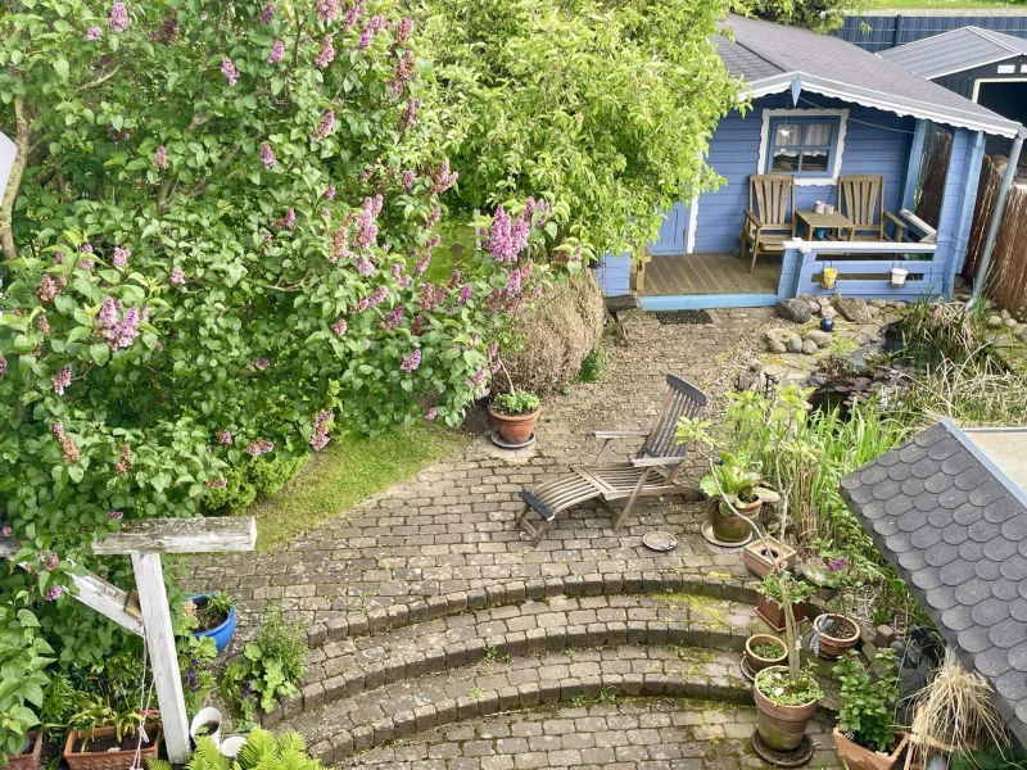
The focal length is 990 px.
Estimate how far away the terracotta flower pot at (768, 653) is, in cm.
740.6
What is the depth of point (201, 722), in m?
6.598
